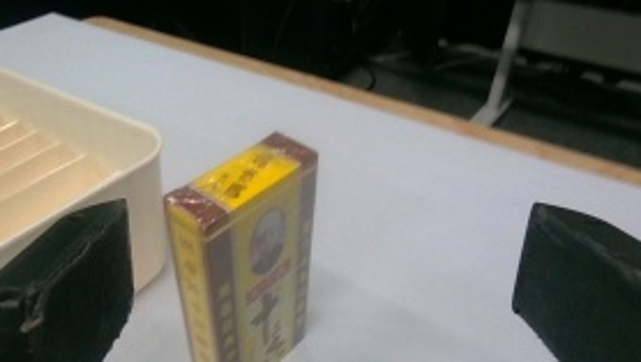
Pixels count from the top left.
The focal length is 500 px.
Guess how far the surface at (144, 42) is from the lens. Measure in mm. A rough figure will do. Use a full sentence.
Relative to the camera, the surface at (144, 42) sits at a depth of 599 mm.
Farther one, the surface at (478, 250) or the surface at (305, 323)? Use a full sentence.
Depth comparison of the surface at (478, 250) and the surface at (305, 323): the farther is the surface at (478, 250).
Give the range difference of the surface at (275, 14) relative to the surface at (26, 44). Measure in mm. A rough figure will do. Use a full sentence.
Seen from the camera, the surface at (275, 14) lies further off than the surface at (26, 44) by about 1138 mm.
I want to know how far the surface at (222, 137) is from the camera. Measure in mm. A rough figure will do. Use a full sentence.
Relative to the camera, the surface at (222, 137) sits at a depth of 431 mm.
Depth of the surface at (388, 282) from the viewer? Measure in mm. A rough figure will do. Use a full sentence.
The distance from the camera to the surface at (388, 282) is 305 mm.
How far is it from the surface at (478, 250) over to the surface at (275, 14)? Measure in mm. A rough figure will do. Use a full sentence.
The real-world distance between the surface at (478, 250) and the surface at (275, 14) is approximately 1539 mm.
